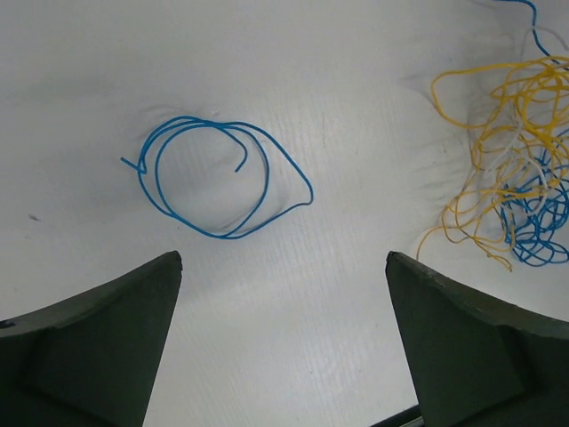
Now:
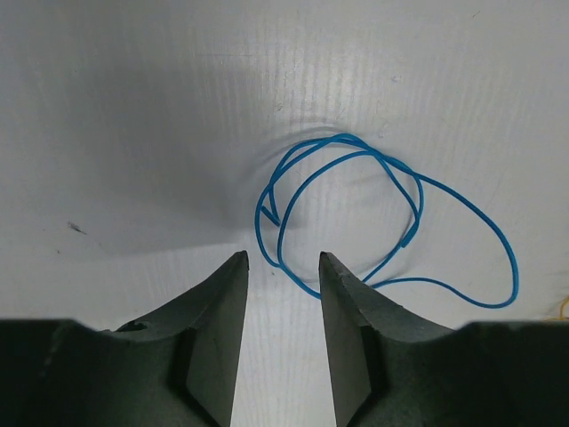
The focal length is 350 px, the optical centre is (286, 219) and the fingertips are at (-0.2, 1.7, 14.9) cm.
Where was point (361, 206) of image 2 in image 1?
[222, 164]
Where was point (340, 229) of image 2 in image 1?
[214, 185]
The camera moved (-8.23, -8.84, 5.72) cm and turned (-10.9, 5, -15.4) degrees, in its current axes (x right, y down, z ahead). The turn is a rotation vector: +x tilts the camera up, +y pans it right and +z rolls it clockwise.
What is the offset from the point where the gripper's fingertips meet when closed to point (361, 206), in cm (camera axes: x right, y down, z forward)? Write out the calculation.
Same point in image 1: (222, 164)
Lens distortion: small
Without the rotation = (222, 164) rotated by (10.9, -5, 15.4) degrees = (213, 71)
Disparity in x = 213 - 361 = -148 px
Pixels from centre = 213 - 286 = -73 px
Depth = (focal length × move right - pixels from centre × move ahead) / disparity = (350 × (-8.23) - (-73) × 5.72) / (-148) = (-2880.5 - (-417.56)) / (-148) = -2462.94 / (-148) = 16.6 cm
Right of the camera = (x - centre x) × depth / focal length = (361 - 286) × 16.6 / 350 = 3.6 cm
Down from the camera = (y - centre y) × depth / focal length = (206 - 219) × 16.6 / 350 = -0.6 cm
Offset = (right, down, depth) - fingertips = (3.6, -0.6, 16.6) - (-0.2, 1.7, 14.9) = (3.8, -2.3, 1.7) cm
Would closing now pinch that exact spot? no
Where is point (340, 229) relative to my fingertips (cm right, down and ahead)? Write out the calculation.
Same point in image 1: (214, 185)
Lens distortion: small
Without the rotation = (214, 185) rotated by (10.9, -5, 15.4) degrees = (200, 91)
Disparity in x = 200 - 340 = -140 px
Pixels from centre = 200 - 286 = -86 px
Depth = (focal length × move right - pixels from centre × move ahead) / disparity = (350 × (-8.23) - (-86) × 5.72) / (-140) = (-2880.5 - (-491.92)) / (-140) = -2388.58 / (-140) = 17.1 cm
Right of the camera = (x - centre x) × depth / focal length = (340 - 286) × 17.1 / 350 = 2.6 cm
Down from the camera = (y - centre y) × depth / focal length = (229 - 219) × 17.1 / 350 = 0.5 cm
Offset = (right, down, depth) - fingertips = (2.6, 0.5, 17.1) - (-0.2, 1.7, 14.9) = (2.8, -1.2, 2.2) cm
Would closing now pinch that exact spot? no
